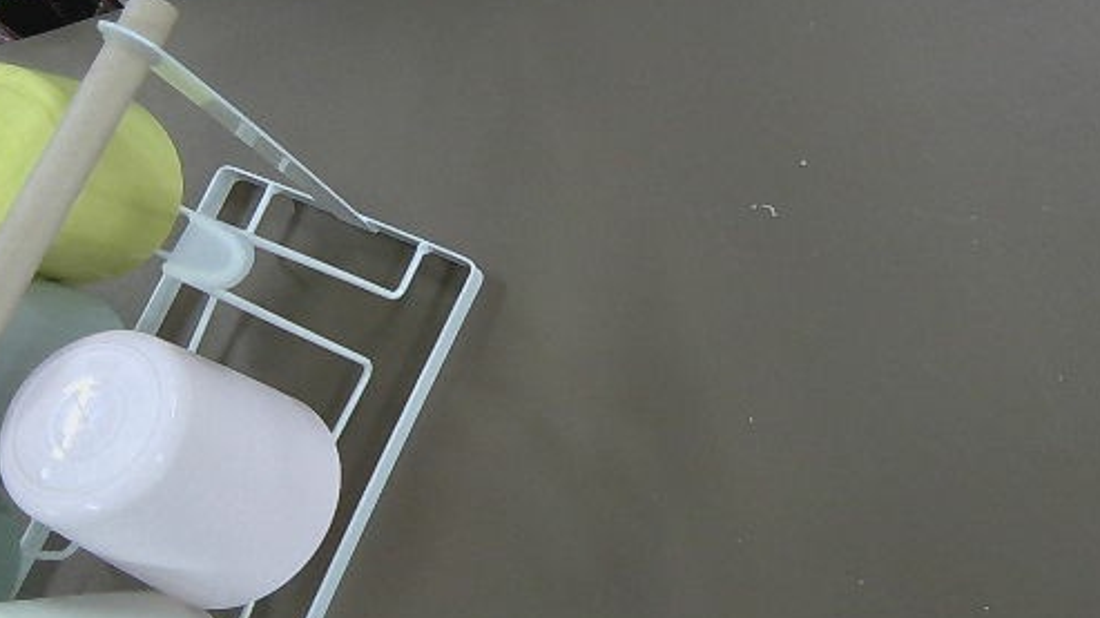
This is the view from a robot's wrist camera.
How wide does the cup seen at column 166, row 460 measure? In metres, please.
~0.065 m
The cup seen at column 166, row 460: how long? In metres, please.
~0.101 m
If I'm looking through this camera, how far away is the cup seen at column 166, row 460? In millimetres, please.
~284 mm
